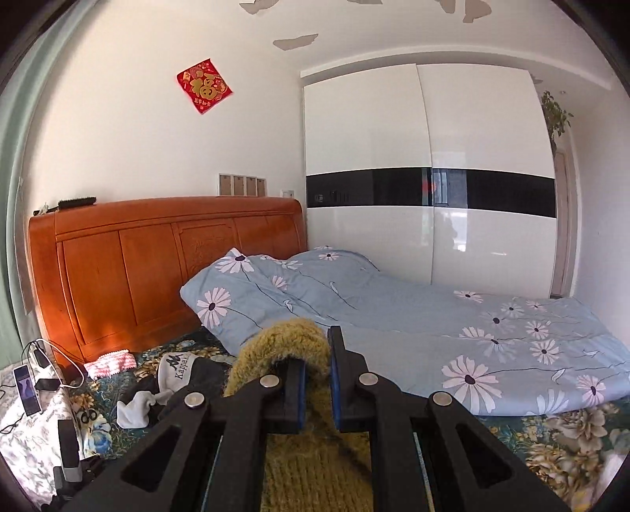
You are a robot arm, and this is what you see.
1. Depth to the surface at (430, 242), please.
162.6cm
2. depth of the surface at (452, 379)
55.0cm
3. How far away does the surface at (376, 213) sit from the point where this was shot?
179.0cm
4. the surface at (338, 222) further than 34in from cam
Yes
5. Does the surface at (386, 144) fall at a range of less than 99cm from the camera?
No
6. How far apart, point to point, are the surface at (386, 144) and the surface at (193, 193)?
141.4cm
